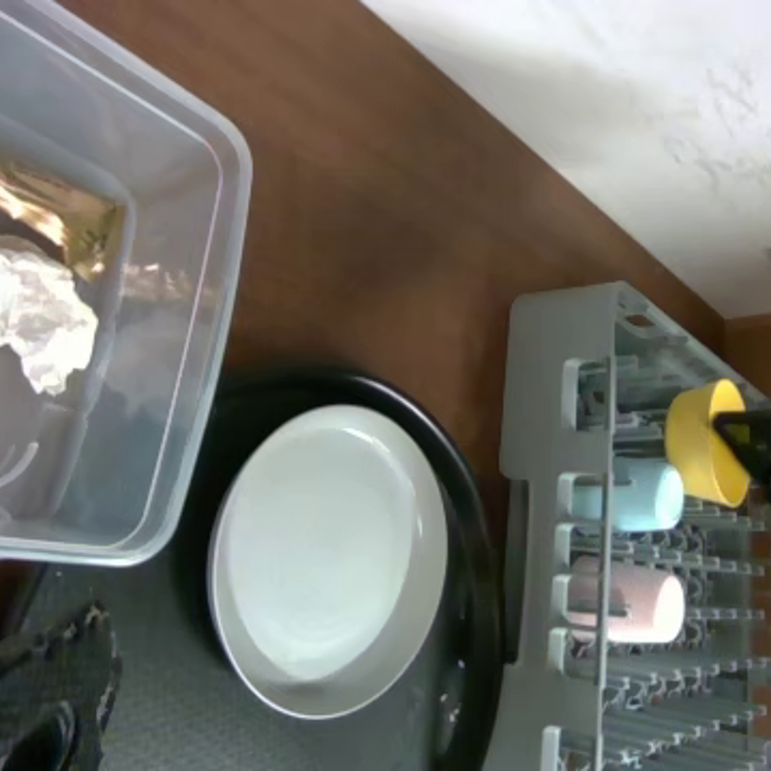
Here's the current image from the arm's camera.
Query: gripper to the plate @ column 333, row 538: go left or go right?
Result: left
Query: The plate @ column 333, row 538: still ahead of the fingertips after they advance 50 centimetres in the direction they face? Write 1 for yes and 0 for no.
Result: 0
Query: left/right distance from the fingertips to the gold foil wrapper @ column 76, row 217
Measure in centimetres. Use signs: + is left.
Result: 17.4
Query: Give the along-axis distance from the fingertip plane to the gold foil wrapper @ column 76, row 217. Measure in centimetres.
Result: 24.5
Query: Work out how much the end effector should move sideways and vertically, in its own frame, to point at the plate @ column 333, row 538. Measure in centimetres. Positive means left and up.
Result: [8.2, -21.2]
